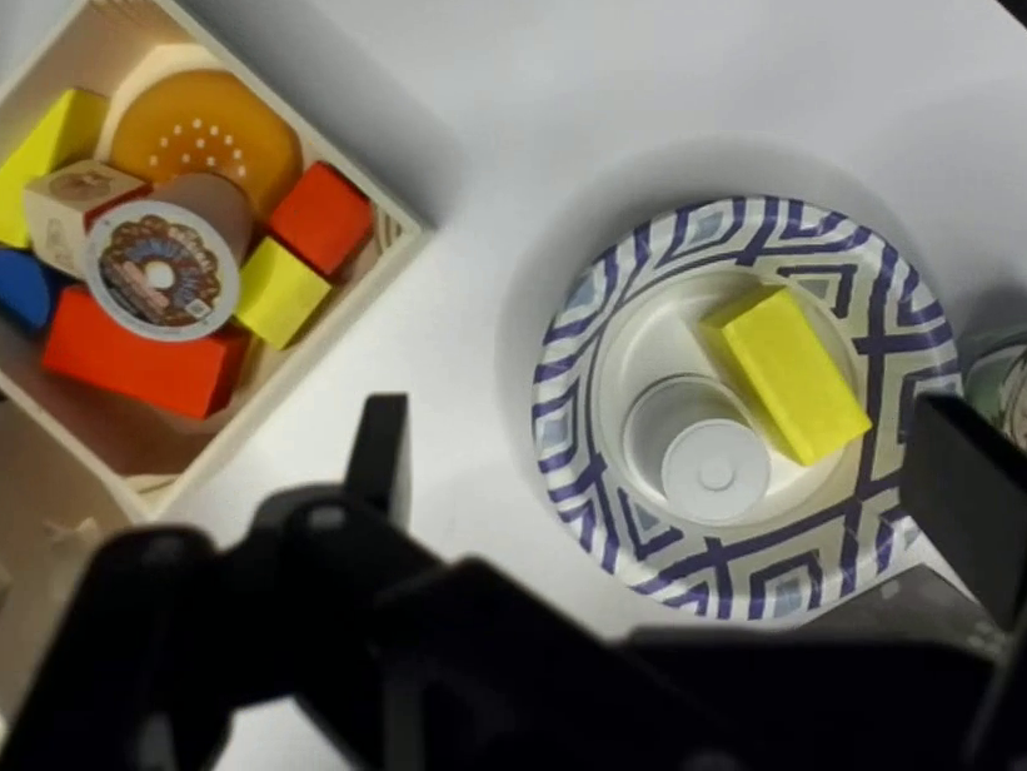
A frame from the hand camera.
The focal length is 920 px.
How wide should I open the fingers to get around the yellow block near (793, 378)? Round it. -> 3 cm
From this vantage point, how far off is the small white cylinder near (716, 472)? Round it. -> 31 cm
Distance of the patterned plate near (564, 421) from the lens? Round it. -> 32 cm
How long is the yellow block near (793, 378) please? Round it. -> 6 cm
